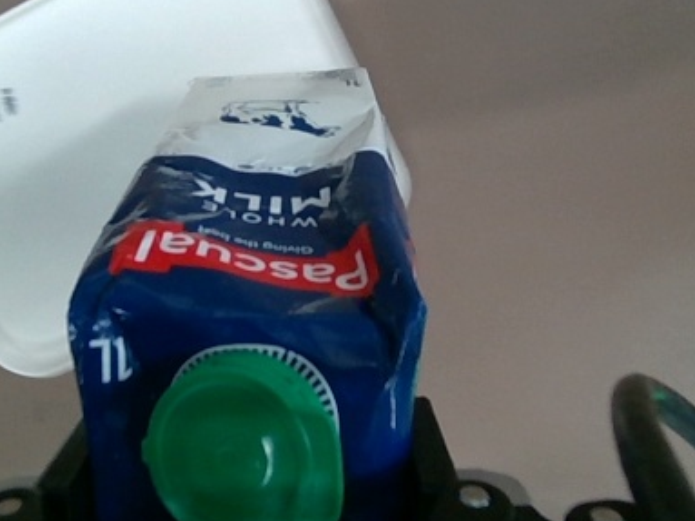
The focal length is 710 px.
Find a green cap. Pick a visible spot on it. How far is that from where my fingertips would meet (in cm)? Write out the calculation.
Where the fingertips would meet: pixel (259, 425), depth ≈ 16.4 cm
Green cap: pixel (242, 449), depth ≈ 11.7 cm
Ahead = object depth - fingertip depth = 11.7 - 16.4 = -4.7 cm
Right of the fingertips ≈ 0.0 cm
Down from the fingertips ≈ -1.3 cm
Straight-line distance = sqrt(ahead^2 + right^2 + down^2) = sqrt((-4.7)^2 + 0.0^2 + (-1.3)^2) = 4.9 cm
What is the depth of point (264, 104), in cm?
25.0
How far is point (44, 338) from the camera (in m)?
0.477
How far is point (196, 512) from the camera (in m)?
0.119
